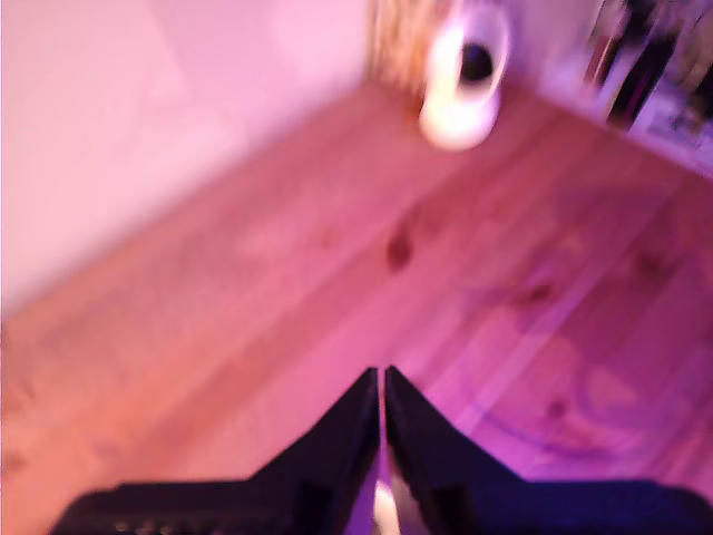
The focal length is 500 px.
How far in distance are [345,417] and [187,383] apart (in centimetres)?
35.7

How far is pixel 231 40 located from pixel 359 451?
477mm

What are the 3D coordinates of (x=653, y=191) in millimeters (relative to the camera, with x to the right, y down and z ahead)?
(304, -84, 524)

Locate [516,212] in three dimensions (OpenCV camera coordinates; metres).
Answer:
(0.160, -0.061, 0.515)

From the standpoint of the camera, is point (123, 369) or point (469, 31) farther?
point (469, 31)

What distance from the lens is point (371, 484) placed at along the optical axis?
10.3cm

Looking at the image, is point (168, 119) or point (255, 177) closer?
point (168, 119)

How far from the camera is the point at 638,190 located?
52.6 cm

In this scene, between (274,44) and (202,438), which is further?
(274,44)

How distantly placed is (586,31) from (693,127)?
32.4 centimetres

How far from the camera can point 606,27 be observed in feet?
3.43

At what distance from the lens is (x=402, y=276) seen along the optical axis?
0.47 meters

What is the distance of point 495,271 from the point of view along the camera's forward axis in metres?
0.47

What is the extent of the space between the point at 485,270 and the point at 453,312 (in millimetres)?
57

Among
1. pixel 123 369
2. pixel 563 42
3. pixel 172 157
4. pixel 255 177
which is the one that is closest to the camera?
pixel 123 369

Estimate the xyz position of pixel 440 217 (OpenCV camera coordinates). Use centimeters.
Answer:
(8.3, -5.5, 51.4)

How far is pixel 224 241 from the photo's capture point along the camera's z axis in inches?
19.84

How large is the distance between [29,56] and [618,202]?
53.1cm

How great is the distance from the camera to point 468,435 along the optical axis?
1.279 feet

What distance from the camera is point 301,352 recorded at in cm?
43.3

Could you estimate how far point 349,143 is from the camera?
58.0cm

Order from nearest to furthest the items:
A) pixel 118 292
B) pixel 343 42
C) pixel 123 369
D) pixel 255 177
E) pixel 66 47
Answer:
pixel 66 47
pixel 123 369
pixel 118 292
pixel 255 177
pixel 343 42

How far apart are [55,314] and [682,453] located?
21.06 inches
